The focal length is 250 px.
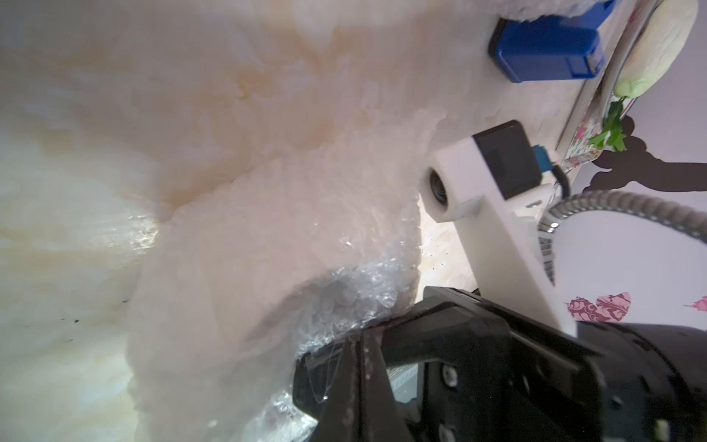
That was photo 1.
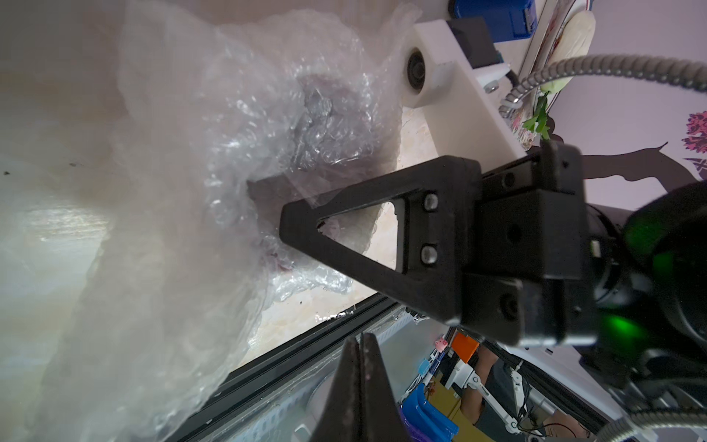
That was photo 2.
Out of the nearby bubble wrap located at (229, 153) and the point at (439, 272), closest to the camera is the nearby bubble wrap located at (229, 153).
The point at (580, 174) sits 8.5 cm from the camera.
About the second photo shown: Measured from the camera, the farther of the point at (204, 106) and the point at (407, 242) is the point at (407, 242).
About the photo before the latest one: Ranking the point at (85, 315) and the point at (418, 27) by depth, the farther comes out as the point at (418, 27).
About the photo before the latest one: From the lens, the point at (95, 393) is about 13.9 cm away.
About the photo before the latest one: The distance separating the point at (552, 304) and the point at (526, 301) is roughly 1.0 cm.
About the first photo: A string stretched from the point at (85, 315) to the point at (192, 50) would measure 12.8 cm.
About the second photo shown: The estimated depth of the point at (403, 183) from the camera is 10.5 cm.
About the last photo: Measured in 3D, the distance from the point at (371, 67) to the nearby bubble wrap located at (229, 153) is 6.3 cm.
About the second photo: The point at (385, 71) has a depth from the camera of 10.4 cm.
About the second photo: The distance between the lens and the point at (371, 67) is 9.8 cm.
